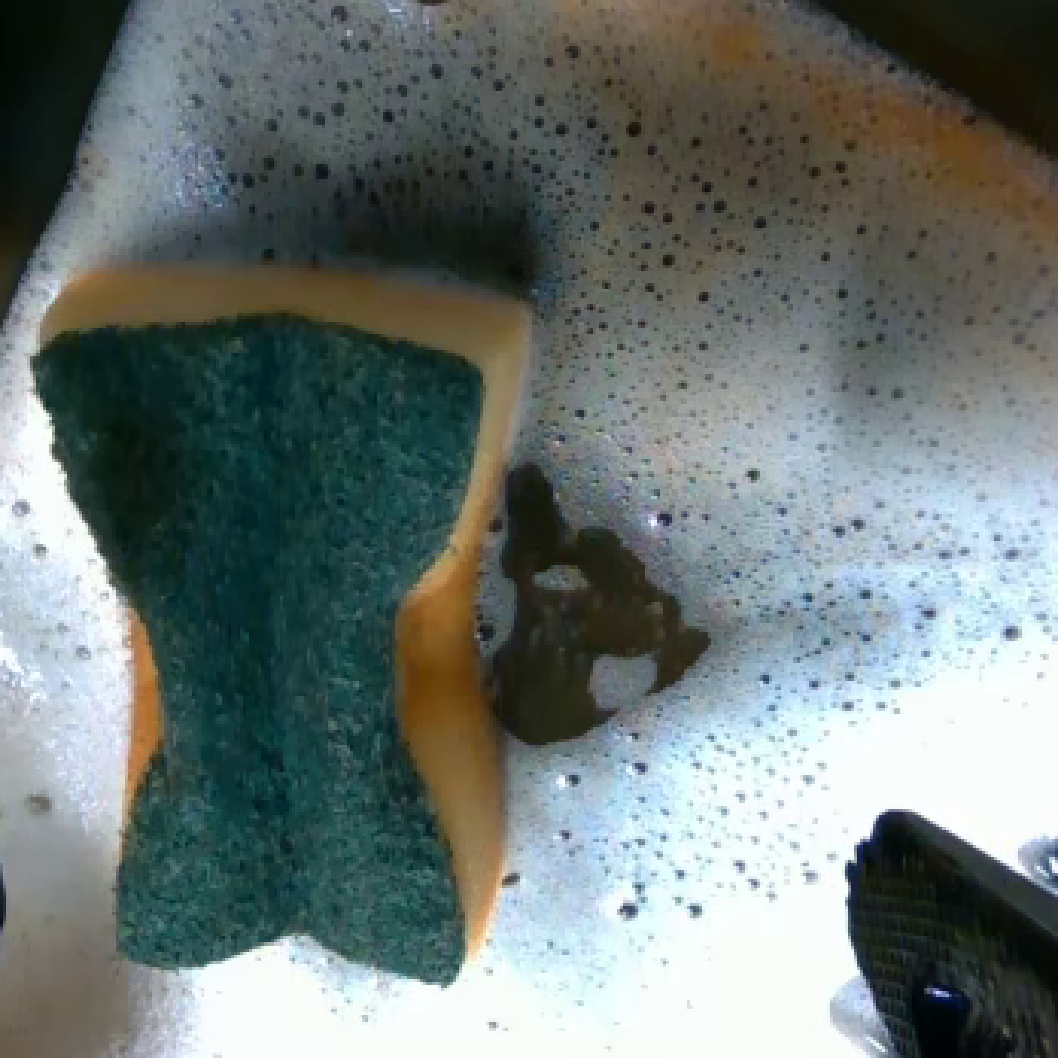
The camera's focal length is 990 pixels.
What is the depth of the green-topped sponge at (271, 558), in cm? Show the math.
Actual size ≈ 8.6 cm
Edge pixels: (250, 949), (287, 269)
Size in the image = √((287 − 250)² + (949 − 269)²) = 681 px
Distance = focal length × actual size / size in the image = 990 × 8.6 / 681 = 12.5 cm
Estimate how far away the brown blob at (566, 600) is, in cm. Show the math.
Actual size ≈ 2.7 cm
Edge pixels: (490, 669), (625, 547)
Size in the image = √((625 − 490)² + (669 − 547)²) = 182 px
Distance = focal length × actual size / size in the image = 990 × 2.7 / 182 = 14.7 cm
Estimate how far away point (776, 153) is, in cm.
12.1
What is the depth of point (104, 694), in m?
0.15
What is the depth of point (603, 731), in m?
0.15
